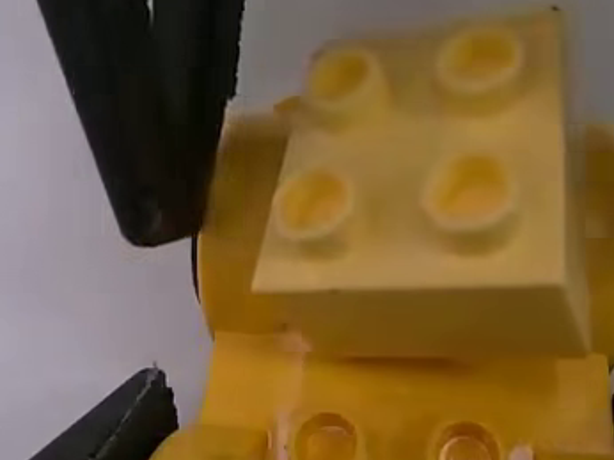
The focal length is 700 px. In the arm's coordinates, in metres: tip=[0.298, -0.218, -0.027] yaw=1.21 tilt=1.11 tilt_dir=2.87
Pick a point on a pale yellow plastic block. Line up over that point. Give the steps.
Pale yellow plastic block: pixel (398, 183)
Where the gripper would land: (377, 411)
Gap right in the picture ≈ 0.009 m
Gap up in the picture ≈ 0.014 m
Picture right, in the arm's axes = (cos(yaw), sin(yaw)) = (cos(1.21), sin(1.21)) = (0.353, 0.936)
Picture up, in the arm's axes = (-sin(yaw), cos(yaw)) = (-0.936, 0.353)
Move = gap right × picture right + gap up × picture up = 0.009 × (0.353, 0.936) + 0.014 × (-0.936, 0.353) = (-0.010, 0.013) m
New position = tip + move = (0.298, -0.218) + (-0.010, 0.013) = (0.288, -0.205) m
Length of the move = √((-0.010)² + 0.013²) = 0.016 m
Lined up before moving (within 0.02 m)? 0.016 < 0.02, so yes
